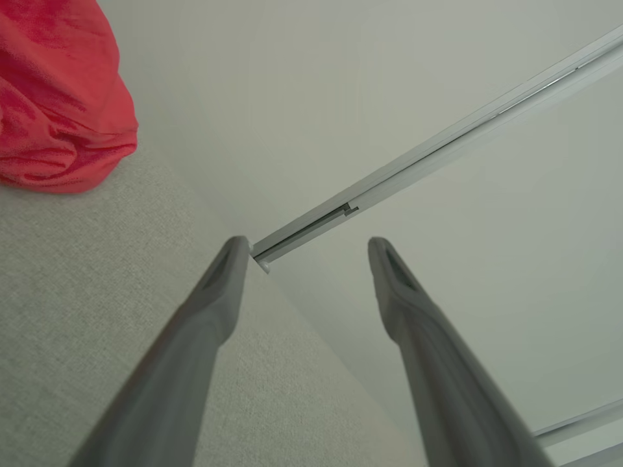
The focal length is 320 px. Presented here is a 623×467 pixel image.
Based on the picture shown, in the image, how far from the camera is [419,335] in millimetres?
72

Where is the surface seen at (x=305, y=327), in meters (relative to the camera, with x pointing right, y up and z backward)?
(-0.009, -0.148, -0.503)

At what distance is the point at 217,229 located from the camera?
1.399ft

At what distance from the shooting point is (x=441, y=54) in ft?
1.932

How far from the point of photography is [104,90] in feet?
0.759

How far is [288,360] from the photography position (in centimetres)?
39.5

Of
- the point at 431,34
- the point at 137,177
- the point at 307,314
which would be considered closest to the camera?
the point at 137,177

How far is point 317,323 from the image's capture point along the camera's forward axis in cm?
88.1

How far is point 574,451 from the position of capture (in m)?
1.065

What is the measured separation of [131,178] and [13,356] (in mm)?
200

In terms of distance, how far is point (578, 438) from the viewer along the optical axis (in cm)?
105.2

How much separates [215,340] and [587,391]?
4.609ft

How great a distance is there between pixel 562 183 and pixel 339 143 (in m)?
0.523

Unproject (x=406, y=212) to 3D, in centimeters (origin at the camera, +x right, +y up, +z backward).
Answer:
(22.3, 4.9, -73.6)

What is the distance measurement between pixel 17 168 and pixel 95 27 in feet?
0.378

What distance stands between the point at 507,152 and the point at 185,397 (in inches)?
30.97

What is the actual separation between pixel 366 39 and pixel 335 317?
0.666m

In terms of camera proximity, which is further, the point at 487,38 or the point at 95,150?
the point at 487,38

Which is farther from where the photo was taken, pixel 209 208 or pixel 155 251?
pixel 209 208

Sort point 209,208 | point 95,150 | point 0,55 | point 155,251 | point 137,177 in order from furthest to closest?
point 209,208, point 137,177, point 155,251, point 95,150, point 0,55

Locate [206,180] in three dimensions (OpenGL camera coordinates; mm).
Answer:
(-232, 116, -702)

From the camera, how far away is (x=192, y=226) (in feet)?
1.227

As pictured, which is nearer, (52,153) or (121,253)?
(52,153)
